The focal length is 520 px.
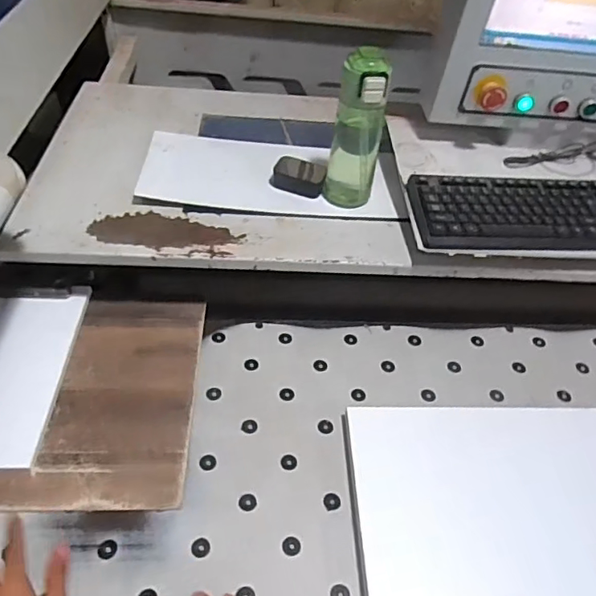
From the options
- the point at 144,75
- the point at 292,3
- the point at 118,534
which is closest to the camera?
the point at 118,534

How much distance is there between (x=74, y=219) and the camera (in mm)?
747

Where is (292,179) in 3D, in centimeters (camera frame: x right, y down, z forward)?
(-0.8, -18.9, 83.5)

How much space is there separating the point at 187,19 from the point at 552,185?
0.94 metres

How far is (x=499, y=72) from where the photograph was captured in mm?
779

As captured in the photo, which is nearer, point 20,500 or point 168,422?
point 20,500

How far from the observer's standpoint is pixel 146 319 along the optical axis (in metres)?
0.77

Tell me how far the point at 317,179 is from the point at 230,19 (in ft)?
2.24

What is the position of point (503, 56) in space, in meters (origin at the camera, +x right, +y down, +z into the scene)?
(0.300, -0.353, 0.765)

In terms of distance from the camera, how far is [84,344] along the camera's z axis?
73.9 centimetres

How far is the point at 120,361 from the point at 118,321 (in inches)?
2.86

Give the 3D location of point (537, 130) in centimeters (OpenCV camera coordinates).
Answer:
(39.0, -27.3, 85.0)

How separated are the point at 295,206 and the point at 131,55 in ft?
2.07

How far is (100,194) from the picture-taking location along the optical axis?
79.4 centimetres

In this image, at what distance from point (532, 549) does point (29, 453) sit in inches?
23.87

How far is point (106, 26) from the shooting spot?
1202 millimetres

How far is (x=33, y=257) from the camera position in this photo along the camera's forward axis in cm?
69.4

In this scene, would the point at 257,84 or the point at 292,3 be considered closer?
the point at 257,84

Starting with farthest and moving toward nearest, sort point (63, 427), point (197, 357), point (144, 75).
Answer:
1. point (144, 75)
2. point (197, 357)
3. point (63, 427)

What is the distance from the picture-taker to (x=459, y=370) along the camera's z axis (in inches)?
30.09

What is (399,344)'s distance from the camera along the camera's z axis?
2.598 feet

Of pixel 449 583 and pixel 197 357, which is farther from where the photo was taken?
pixel 197 357

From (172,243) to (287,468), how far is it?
0.34 metres
